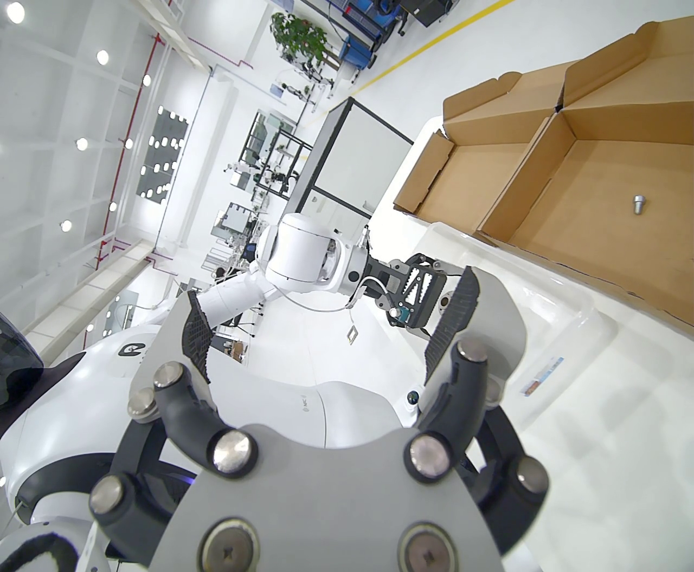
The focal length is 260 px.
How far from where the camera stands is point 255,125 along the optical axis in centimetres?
498.7

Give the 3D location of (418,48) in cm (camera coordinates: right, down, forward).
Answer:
(104.3, -274.3, 287.7)

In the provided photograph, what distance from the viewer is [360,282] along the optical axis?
0.352m

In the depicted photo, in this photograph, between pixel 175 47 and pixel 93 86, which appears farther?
pixel 175 47

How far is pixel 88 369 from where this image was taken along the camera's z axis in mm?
360

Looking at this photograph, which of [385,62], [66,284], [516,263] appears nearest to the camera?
[516,263]

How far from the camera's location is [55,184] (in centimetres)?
391.5

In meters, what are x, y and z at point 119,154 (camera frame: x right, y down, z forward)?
(-4.247, -2.521, 5.043)

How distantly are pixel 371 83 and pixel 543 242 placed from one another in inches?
177.85

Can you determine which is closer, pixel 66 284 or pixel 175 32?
pixel 175 32

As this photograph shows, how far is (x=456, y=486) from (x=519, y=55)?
92.17 inches

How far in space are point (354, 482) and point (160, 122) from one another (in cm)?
682.6

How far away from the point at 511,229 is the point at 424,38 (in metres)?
3.755

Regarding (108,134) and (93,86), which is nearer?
(93,86)

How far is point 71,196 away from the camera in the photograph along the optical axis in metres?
4.326

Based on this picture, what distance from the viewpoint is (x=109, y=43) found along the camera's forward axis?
12.365 feet

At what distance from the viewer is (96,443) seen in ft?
0.938

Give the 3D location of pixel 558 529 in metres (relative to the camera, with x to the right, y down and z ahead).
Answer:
(0.254, 0.276, 0.250)

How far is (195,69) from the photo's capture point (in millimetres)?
4750

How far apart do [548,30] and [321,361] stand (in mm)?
2896

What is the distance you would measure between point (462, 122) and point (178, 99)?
6333 millimetres

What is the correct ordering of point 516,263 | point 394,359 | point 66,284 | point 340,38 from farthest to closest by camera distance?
point 66,284
point 340,38
point 394,359
point 516,263

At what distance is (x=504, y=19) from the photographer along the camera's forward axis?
1682 mm
